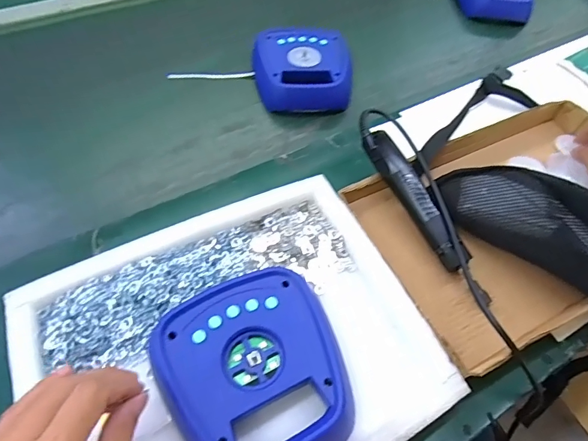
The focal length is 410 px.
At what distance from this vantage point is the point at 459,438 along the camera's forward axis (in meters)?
0.378

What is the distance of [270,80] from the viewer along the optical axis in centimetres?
62.8

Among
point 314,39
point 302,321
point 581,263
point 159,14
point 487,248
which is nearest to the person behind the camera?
point 302,321

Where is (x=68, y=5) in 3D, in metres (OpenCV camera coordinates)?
(-0.422, -0.404, 0.799)

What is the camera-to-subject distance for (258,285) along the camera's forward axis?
0.403 meters

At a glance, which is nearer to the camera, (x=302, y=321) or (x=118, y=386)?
(x=118, y=386)

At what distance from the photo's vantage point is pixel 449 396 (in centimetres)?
36.2

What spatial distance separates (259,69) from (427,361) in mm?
498

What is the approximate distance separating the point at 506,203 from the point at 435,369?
231mm

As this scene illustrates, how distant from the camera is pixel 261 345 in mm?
383

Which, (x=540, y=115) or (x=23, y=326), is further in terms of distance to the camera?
(x=540, y=115)

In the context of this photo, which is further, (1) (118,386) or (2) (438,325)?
(2) (438,325)

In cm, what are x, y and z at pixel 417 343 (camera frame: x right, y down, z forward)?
(12.1, 12.0, 39.5)

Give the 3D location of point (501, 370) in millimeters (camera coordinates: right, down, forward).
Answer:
(199, 144, 381)

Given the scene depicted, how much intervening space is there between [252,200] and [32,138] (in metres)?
0.375

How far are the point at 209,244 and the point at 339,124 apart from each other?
0.297 metres

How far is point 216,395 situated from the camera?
1.136 ft

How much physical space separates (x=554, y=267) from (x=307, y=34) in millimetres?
516

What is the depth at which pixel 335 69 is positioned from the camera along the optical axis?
2.096 ft

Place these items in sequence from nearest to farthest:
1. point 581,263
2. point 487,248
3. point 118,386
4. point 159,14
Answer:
point 118,386, point 581,263, point 487,248, point 159,14

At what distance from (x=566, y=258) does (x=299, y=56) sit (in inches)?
18.80

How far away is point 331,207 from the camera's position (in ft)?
1.594

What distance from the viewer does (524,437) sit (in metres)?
0.887
